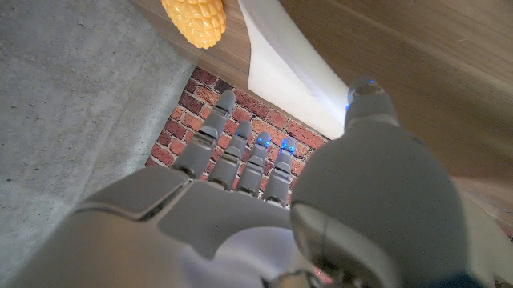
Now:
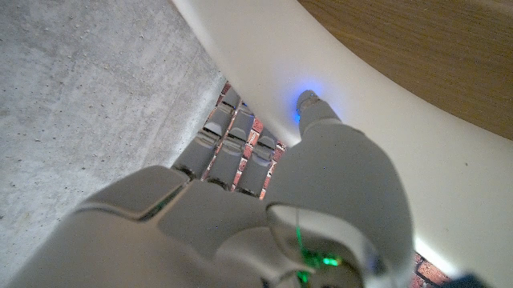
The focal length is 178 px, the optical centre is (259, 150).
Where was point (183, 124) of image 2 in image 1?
[142, 122]
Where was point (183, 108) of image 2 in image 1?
[141, 105]
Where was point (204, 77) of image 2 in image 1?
[165, 71]
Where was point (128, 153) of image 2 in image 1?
[72, 158]
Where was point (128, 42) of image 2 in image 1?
[63, 30]
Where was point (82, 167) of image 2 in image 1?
[8, 179]
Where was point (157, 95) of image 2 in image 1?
[106, 92]
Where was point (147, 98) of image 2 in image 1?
[93, 95]
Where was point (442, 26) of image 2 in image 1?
[380, 54]
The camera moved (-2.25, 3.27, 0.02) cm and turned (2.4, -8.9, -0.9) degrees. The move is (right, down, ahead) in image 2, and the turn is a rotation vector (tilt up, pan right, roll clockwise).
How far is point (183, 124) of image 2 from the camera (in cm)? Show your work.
Match in image 1: (142, 122)
Lens distortion: small
Without the rotation = (142, 122) rotated by (-2.4, 8.9, 0.9) degrees = (179, 130)
Parallax in y = 130 − 124 = 6 px, too small to triangulate
Estimated depth ≈ 92.7 cm
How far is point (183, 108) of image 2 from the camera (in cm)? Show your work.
Match in image 1: (141, 105)
Lens distortion: small
Without the rotation = (141, 105) rotated by (-2.4, 8.9, 0.9) degrees = (179, 115)
Parallax in y = 115 − 108 = 7 px, too small to triangulate
Estimated depth ≈ 87.2 cm
